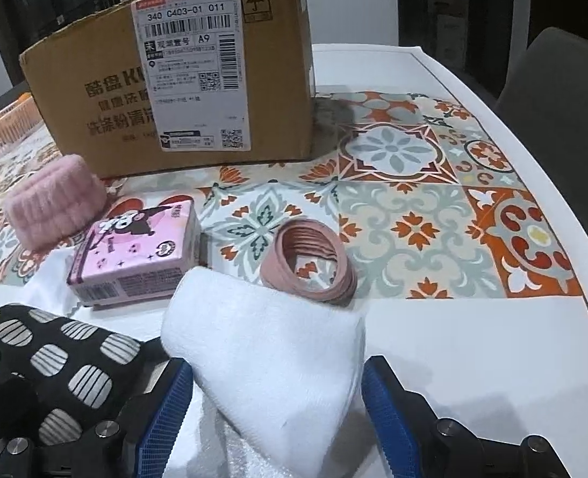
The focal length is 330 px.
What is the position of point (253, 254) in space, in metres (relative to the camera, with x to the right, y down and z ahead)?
(-0.022, 0.009, 0.183)

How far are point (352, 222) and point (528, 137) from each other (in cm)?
30.5

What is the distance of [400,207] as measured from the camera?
0.20 meters

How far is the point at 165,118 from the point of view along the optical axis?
0.22m

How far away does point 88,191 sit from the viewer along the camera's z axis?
21.4 centimetres

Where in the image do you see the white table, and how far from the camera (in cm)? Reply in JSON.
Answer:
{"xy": [486, 362], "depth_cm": 12.3}

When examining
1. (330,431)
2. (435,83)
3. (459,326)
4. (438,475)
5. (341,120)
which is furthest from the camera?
(435,83)

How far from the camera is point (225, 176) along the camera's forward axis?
24.3 cm

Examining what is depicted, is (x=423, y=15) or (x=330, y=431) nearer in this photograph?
(x=330, y=431)

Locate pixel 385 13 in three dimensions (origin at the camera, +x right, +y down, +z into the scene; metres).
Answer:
(0.386, -0.940, 1.104)

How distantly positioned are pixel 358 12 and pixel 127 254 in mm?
1399

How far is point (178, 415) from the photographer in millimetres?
90

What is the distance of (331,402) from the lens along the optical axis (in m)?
0.09

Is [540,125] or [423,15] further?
[423,15]

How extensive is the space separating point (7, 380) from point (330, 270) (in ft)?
0.51

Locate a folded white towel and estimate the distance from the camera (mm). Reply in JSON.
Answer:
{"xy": [271, 362], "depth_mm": 98}

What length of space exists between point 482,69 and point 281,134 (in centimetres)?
322.1

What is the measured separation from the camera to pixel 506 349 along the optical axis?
126mm

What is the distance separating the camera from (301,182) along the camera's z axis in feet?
0.75
